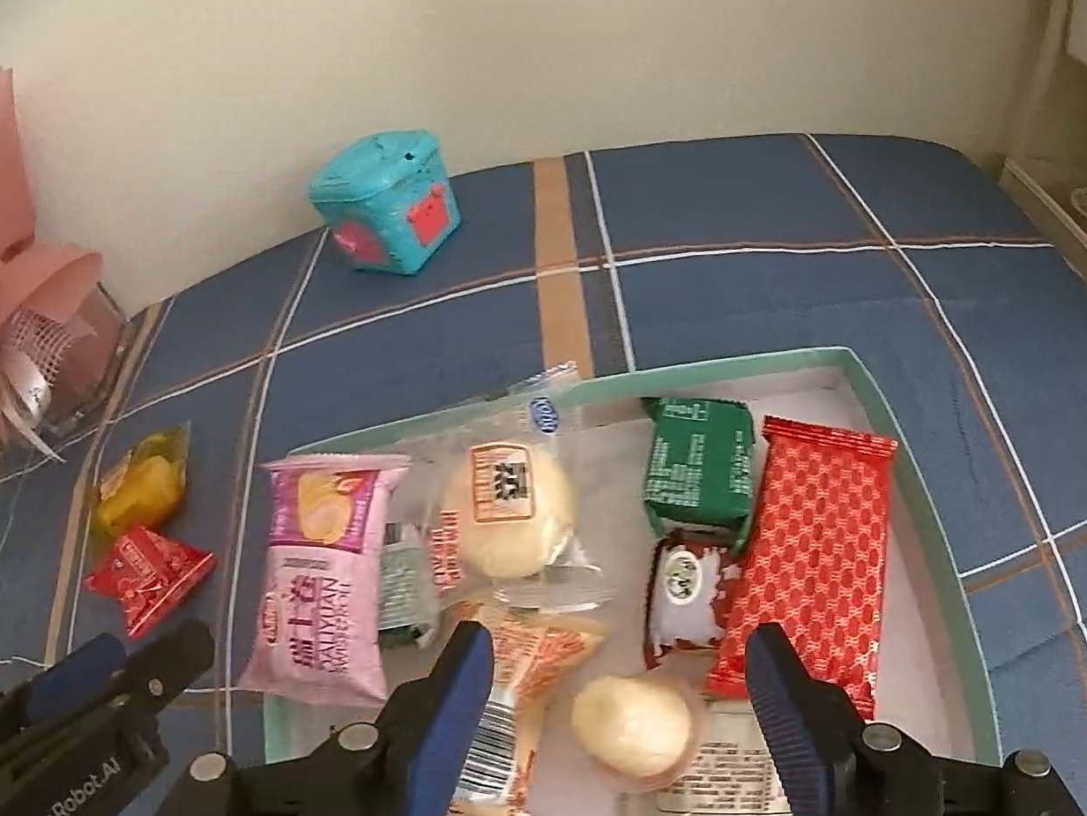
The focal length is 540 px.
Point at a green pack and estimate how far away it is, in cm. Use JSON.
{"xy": [697, 463], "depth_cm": 21.2}
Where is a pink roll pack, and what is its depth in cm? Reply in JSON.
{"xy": [327, 565], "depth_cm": 17.7}
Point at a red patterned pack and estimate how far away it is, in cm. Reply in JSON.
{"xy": [807, 556], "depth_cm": 19.2}
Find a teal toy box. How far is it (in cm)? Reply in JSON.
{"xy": [384, 203], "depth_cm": 29.0}
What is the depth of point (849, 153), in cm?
38.1
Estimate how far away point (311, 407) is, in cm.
29.4
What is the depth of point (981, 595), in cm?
20.9
